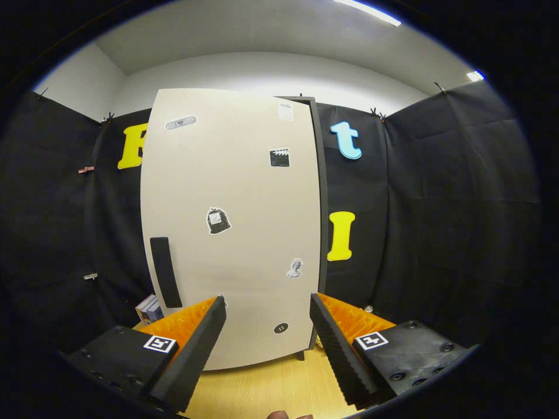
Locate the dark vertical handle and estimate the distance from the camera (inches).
(165,272), 9.7 in
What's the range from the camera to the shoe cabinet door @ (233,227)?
12.4 in
